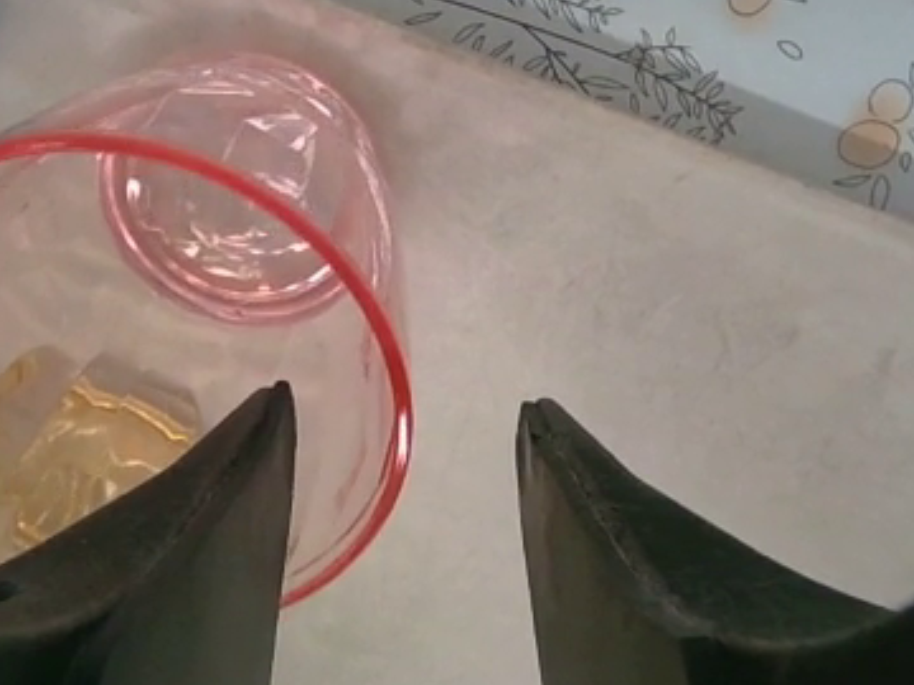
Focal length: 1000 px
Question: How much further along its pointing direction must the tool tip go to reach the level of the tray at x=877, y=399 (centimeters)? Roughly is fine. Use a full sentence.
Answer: To be level with the tray at x=877, y=399, the gripper must still advance 5 cm.

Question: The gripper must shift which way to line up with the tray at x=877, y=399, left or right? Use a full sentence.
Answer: The lateral correction needed for the tray at x=877, y=399 is to the right.

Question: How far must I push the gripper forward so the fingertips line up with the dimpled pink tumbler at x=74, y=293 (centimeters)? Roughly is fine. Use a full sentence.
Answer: The remaining forward travel before the fingers are even with the dimpled pink tumbler at x=74, y=293 is 7 cm.

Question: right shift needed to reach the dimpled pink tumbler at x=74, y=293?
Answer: no

